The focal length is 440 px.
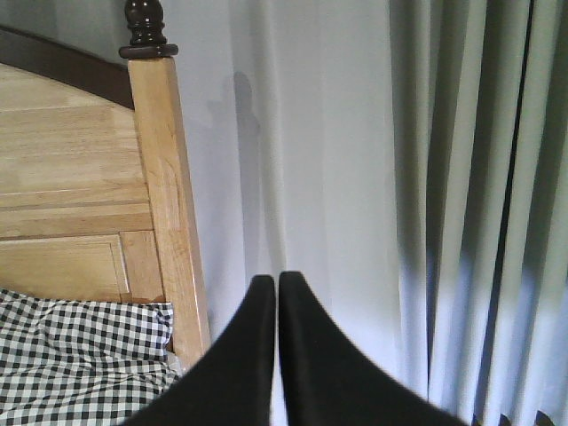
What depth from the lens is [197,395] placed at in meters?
0.066

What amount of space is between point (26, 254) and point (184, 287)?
0.307 metres

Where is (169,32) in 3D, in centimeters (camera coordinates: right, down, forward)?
(-19.8, -30.1, 82.3)

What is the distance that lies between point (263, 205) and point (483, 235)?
0.501m

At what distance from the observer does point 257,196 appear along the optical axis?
0.932 m

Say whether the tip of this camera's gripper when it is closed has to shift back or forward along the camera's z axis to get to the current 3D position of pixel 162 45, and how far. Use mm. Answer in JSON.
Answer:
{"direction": "forward", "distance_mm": 581}

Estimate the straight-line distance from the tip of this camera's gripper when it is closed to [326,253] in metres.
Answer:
0.844

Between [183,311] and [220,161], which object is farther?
[220,161]

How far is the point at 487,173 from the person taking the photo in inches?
37.80

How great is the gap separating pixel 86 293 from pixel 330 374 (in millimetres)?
868

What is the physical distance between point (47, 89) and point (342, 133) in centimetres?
52.6

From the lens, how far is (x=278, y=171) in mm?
878

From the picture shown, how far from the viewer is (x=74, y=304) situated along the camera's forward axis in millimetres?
827

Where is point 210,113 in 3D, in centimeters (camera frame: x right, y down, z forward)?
(-12.8, -16.0, 87.0)

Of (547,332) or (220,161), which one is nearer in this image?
(220,161)

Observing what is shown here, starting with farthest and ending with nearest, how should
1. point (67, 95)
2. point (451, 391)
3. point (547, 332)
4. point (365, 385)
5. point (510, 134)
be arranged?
point (451, 391), point (547, 332), point (510, 134), point (67, 95), point (365, 385)

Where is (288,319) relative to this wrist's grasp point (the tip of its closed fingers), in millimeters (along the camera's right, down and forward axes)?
(3, -4, -28)

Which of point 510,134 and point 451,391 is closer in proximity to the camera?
point 510,134

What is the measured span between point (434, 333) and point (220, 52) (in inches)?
31.70

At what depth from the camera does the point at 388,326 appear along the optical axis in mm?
990

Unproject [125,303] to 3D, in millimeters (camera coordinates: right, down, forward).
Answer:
(-267, 194, 788)

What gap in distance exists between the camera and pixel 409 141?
0.891 meters

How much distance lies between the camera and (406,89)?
898mm

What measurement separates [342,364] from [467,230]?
1.051 metres

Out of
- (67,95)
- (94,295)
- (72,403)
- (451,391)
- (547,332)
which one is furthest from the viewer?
(451,391)

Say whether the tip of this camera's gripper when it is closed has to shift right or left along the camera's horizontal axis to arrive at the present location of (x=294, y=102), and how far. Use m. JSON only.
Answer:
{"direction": "right", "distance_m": 0.036}

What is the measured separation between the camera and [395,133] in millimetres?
877
